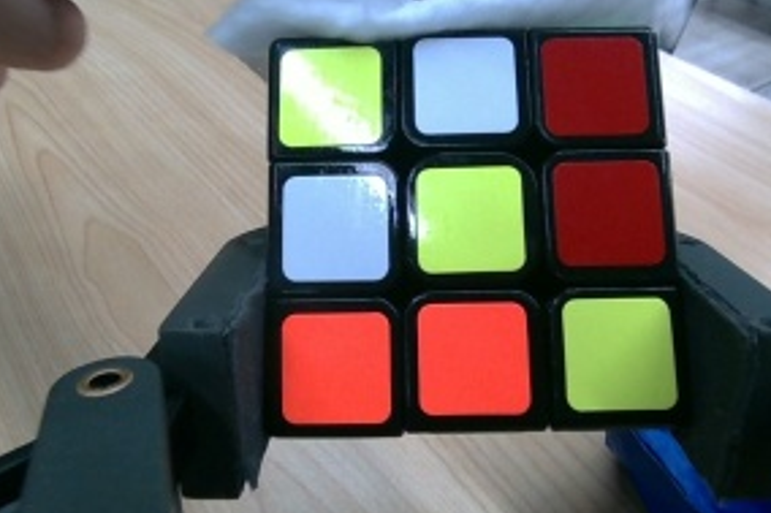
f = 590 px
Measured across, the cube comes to 6 centimeters.
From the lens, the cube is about 8 centimeters away.
